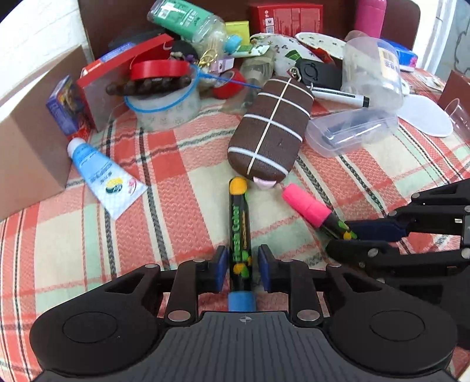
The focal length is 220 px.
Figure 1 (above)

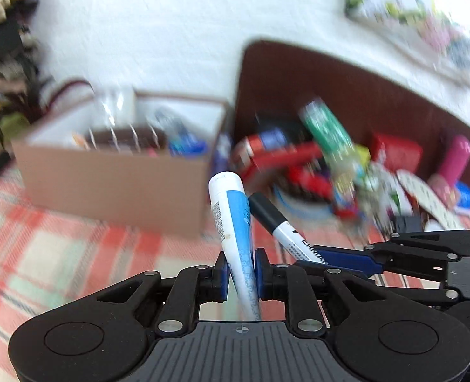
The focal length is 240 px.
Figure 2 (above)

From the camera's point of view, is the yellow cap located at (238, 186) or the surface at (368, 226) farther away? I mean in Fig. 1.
the yellow cap located at (238, 186)
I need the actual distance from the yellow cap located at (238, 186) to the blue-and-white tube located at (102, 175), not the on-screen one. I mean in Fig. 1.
14.7 centimetres
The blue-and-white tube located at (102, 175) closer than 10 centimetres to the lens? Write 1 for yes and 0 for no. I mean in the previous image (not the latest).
0
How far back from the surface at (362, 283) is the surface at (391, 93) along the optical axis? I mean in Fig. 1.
12.9 centimetres
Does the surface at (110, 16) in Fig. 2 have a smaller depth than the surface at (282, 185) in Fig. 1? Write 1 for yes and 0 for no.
0
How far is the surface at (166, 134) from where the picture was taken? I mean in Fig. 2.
45.5 centimetres
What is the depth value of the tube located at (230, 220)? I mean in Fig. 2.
14.7 centimetres
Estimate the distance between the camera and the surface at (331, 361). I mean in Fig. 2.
4.3 centimetres
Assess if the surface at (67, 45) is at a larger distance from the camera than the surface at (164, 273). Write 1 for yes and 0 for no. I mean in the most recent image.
1
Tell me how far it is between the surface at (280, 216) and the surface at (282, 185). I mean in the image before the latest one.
3.2 centimetres
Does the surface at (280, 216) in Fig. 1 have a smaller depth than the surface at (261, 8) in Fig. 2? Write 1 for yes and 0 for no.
1
